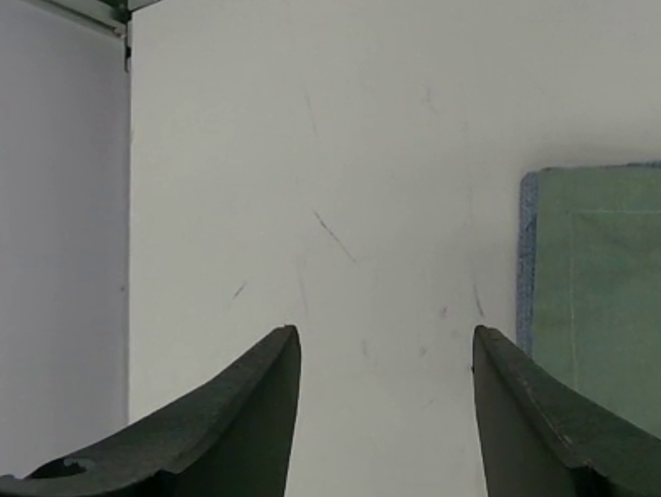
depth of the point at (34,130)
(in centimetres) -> 50.2 centimetres.
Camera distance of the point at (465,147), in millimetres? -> 337 millimetres.
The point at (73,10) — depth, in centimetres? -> 52.9 centimetres.
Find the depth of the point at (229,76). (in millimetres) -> 441 millimetres.
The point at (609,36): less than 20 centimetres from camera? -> No.
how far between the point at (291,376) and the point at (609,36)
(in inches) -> 9.6 inches.
